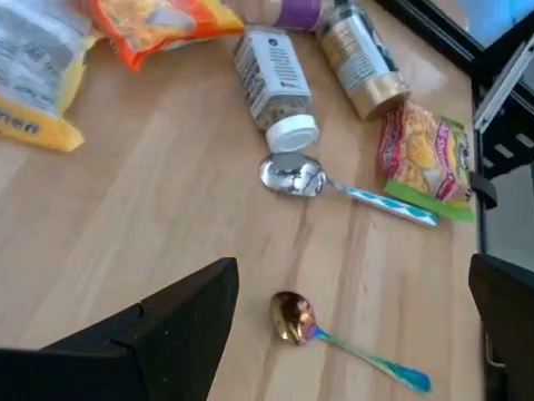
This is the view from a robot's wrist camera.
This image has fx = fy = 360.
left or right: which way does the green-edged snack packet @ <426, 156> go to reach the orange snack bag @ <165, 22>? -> left
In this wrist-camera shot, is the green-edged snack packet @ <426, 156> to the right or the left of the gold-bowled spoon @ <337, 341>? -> right
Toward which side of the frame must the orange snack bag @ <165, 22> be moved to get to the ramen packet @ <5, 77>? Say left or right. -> left
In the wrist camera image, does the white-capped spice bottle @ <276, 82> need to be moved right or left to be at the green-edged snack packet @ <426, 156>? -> right
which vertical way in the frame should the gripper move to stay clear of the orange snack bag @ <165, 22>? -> down
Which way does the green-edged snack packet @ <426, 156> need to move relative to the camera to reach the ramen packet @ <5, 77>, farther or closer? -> closer
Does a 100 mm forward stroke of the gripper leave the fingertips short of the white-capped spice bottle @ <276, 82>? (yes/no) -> yes
